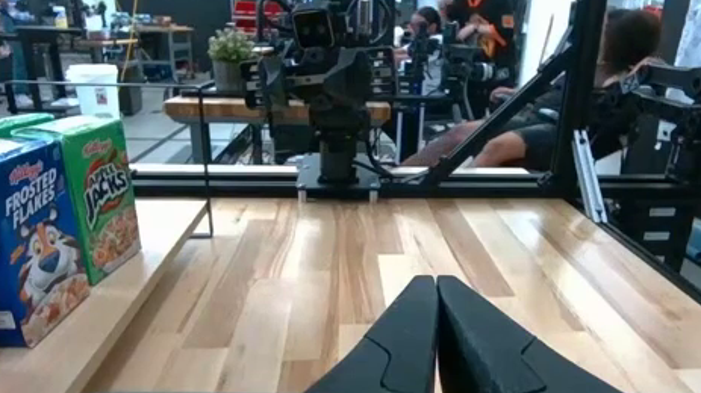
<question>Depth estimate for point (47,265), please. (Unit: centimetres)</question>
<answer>Around 34.9 cm.</answer>
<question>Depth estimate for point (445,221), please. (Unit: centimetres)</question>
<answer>Around 67.9 cm.</answer>
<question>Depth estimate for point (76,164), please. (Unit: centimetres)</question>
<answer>Around 38.2 cm.</answer>
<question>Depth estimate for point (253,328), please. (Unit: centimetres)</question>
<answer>Around 43.1 cm.</answer>
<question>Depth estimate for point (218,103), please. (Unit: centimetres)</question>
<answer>Around 181.9 cm.</answer>
